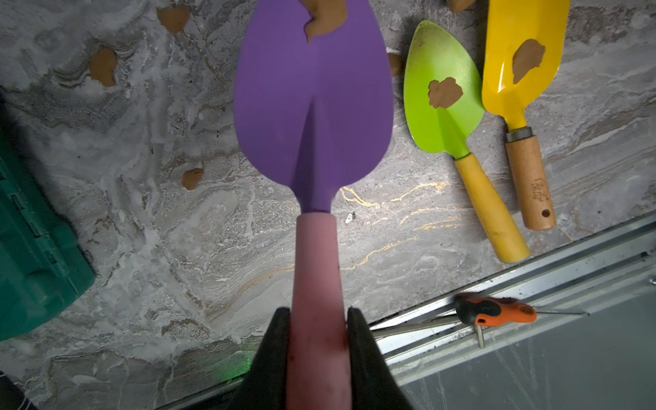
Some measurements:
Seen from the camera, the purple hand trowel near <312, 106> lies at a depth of 107 mm.
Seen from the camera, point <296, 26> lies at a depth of 103 mm.
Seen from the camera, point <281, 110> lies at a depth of 105 mm.
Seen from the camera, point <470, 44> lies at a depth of 203 mm.
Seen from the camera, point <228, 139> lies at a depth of 212 mm.
